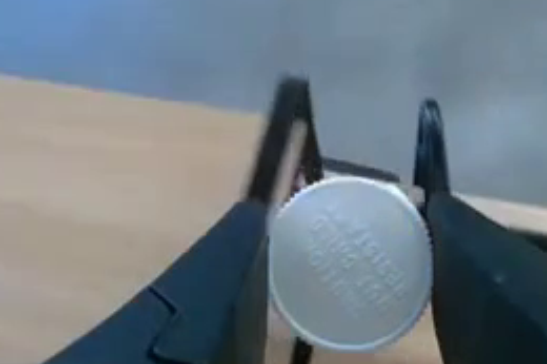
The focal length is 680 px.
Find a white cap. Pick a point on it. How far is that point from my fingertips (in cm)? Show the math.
Where the fingertips would meet: pixel (353, 227), depth ≈ 10.9 cm
White cap: pixel (350, 249), depth ≈ 10.4 cm
Ahead = object depth − fingertip depth = 10.4 − 10.9 = -0.5 cm
Right of the fingertips ≈ -0.1 cm
Down from the fingertips ≈ 0.2 cm
Total distance = √(ahead² + right² + down²) = √((-0.5)² + (-0.1)² + 0.2²) = 0.5 cm
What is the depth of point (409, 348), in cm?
38.6
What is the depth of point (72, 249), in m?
0.275
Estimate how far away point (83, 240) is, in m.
0.277
